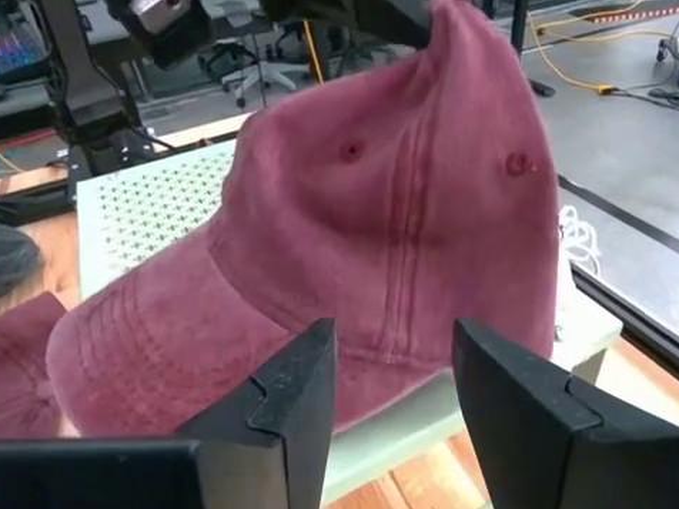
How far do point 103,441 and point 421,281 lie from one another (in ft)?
0.463

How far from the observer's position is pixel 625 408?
0.062 m

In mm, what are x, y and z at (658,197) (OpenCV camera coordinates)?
(1354, -243, 1899)

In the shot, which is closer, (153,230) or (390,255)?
(390,255)

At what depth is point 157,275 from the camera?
19.8cm

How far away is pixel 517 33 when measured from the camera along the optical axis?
2920mm

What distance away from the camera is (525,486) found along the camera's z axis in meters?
0.070

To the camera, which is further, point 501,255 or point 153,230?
point 153,230

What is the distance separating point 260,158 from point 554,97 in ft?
10.129

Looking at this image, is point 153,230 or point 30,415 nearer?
point 153,230

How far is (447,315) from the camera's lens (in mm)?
169

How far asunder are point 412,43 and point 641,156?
2.492 metres

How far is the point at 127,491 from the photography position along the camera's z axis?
0.120 ft

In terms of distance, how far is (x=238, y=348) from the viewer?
0.182 meters

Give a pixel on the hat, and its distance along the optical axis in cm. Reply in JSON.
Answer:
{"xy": [363, 225], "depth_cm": 17.1}

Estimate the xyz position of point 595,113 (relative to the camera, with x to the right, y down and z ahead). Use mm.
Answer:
(1458, -804, 2563)

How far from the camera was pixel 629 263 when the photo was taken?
1.611m

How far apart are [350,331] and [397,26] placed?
112 mm
